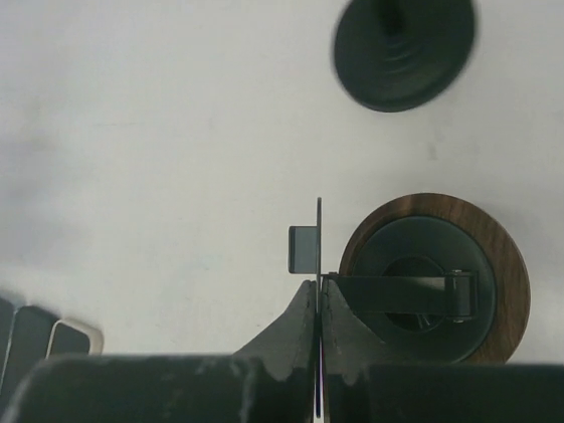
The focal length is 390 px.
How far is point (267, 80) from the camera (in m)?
0.359
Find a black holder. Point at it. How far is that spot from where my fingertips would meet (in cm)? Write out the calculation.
Where the fingertips would meet: pixel (319, 289), depth ~ 14.9 cm
Black holder: pixel (403, 47), depth ~ 28.8 cm
Ahead = object depth - fingertip depth = 28.8 - 14.9 = 13.9 cm
Right of the fingertips ~ 6.1 cm
Down from the fingertips ~ -16.2 cm
Straight-line distance = sqrt(ahead**2 + right**2 + down**2) = sqrt(13.9**2 + 6.1**2 + (-16.2)**2) = 22.2 cm
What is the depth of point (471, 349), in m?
0.168
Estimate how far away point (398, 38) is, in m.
0.289
